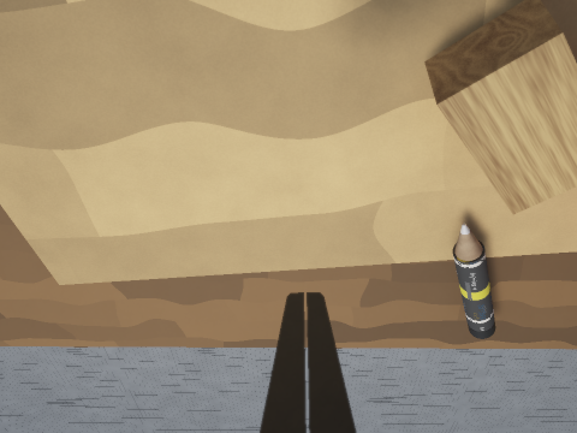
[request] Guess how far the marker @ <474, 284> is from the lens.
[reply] about 0.256 metres
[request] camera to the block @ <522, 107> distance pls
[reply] about 0.169 metres
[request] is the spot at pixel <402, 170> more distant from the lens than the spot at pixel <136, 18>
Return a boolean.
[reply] true
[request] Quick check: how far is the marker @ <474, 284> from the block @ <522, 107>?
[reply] about 0.113 metres
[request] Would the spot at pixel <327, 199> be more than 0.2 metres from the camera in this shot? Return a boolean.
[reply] true
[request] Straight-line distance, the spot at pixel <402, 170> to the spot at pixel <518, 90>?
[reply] about 0.068 metres
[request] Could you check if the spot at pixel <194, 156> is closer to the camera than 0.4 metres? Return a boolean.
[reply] true
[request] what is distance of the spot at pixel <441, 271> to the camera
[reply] about 0.274 metres
